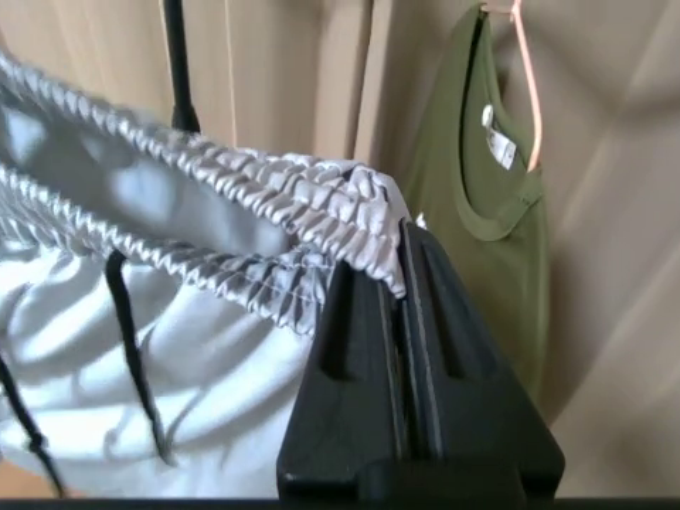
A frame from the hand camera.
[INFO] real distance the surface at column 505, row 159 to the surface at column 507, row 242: 0.06m
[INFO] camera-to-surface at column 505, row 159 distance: 0.30m
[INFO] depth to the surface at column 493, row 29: 0.38m
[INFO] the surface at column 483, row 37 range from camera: 0.37m
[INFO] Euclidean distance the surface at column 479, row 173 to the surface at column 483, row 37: 0.12m
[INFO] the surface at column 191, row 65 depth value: 0.69m
